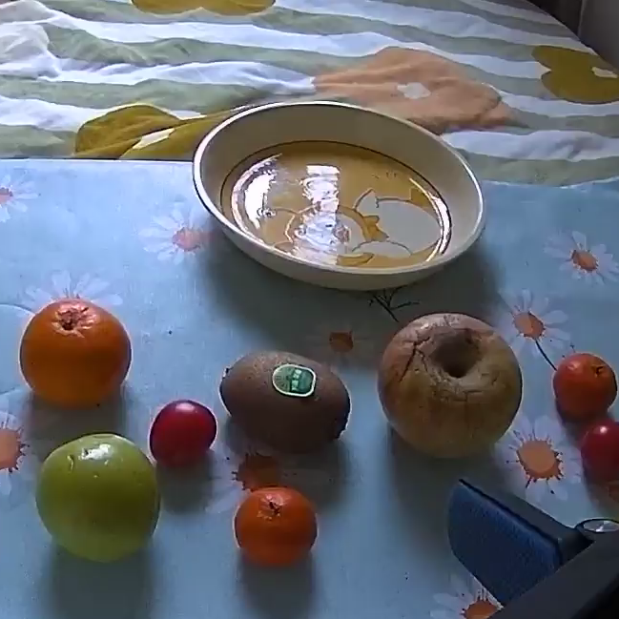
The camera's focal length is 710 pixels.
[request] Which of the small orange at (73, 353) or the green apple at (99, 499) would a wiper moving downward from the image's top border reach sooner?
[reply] The small orange
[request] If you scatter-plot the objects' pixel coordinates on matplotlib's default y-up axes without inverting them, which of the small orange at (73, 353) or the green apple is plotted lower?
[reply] The small orange
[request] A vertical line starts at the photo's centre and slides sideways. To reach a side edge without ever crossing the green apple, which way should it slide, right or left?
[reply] Right
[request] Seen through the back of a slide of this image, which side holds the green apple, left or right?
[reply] Right
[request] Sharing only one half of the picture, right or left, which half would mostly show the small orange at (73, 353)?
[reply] Left
